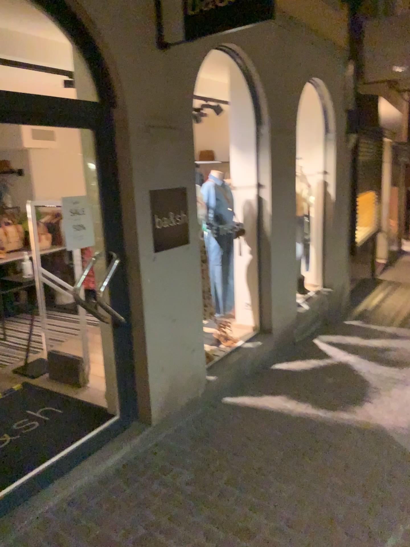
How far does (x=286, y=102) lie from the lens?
444cm

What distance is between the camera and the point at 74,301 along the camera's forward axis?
3564 millimetres

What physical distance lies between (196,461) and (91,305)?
126cm

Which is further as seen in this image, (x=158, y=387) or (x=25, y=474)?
(x=158, y=387)

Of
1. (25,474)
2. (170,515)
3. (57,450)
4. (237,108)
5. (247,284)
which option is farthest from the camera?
(247,284)

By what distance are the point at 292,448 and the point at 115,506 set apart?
119 cm

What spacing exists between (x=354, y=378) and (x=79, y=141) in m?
3.13

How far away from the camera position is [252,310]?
15.5 ft

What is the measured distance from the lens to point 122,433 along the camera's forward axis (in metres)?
2.95

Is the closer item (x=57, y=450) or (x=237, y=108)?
(x=57, y=450)

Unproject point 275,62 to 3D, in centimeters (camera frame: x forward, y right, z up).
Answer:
(420, 66, 189)

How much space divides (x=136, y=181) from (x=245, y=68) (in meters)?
1.86

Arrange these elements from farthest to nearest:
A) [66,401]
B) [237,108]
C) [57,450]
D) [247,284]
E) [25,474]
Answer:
[247,284], [237,108], [66,401], [57,450], [25,474]

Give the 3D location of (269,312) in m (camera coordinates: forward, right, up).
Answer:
(4.62, 0.66, -0.45)

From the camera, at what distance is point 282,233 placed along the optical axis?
459 cm

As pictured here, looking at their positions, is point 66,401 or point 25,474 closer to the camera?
point 25,474

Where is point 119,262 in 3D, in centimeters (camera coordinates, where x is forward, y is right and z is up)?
(288, -53, 3)

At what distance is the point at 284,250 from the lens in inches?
183

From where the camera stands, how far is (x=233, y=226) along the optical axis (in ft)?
13.8

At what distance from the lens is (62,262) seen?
3.80 meters

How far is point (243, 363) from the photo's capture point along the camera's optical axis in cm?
413

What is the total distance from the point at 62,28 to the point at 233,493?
269 cm

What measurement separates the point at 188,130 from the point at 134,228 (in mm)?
827
